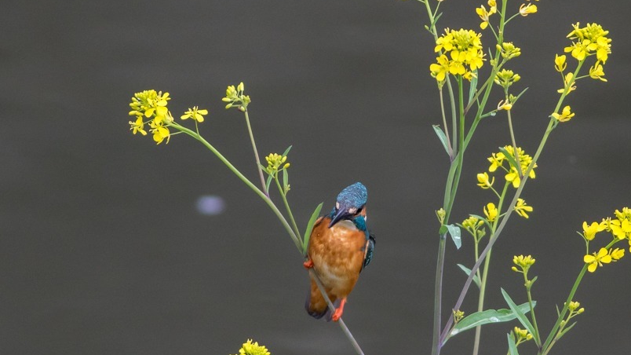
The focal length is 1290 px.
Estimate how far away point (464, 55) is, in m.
1.09
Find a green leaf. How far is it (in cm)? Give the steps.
Pixel: (483, 320)
Opposite edges: (450, 331), (514, 312)
Size in pixels = √((514 − 450)² + (331 − 312)²) = 67 px
Physical size ≈ 6.2 cm
Depth = focal length × physical size ÷ size in pixels = 1290 × 6.2 ÷ 67 = 119.4 cm
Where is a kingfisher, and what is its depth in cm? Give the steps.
Pixel: (339, 251)
Opposite edges: (320, 317), (358, 182)
Size in pixels = √((358 − 320)² + (317 − 182)²) = 140 px
Physical size ≈ 13.2 cm
Depth = focal length × physical size ÷ size in pixels = 1290 × 13.2 ÷ 140 = 121.6 cm
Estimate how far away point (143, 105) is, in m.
1.12
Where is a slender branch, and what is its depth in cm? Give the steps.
Pixel: (257, 155)
Opposite edges: (245, 107), (293, 222)
Size in pixels = √((293 − 245)² + (222 − 107)²) = 125 px
Physical size ≈ 11.1 cm
Depth = focal length × physical size ÷ size in pixels = 1290 × 11.1 ÷ 125 = 114.6 cm
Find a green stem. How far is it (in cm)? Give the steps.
Pixel: (245, 181)
Opposite edges: (173, 122), (301, 242)
Size in pixels = √((301 − 173)² + (242 − 122)²) = 175 px
Physical size ≈ 15.5 cm
Depth = focal length × physical size ÷ size in pixels = 1290 × 15.5 ÷ 175 = 114.3 cm
